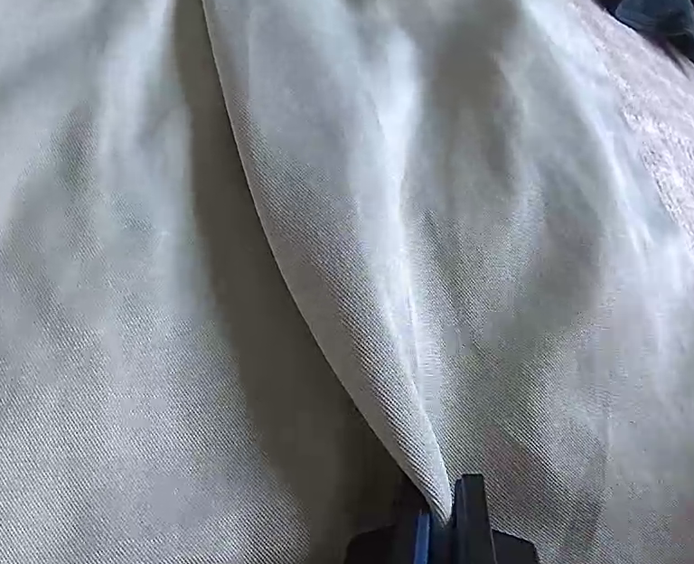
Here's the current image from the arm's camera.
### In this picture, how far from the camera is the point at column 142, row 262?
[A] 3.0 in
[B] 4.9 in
[B]

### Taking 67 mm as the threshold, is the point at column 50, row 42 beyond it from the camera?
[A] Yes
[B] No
[A]

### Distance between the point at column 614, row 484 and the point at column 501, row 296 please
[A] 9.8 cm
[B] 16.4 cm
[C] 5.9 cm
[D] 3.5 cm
[C]

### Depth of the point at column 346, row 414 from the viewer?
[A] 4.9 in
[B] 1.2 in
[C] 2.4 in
[A]

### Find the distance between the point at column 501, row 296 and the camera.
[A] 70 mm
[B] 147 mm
[B]

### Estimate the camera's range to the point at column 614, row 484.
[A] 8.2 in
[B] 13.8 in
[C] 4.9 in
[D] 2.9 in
[C]

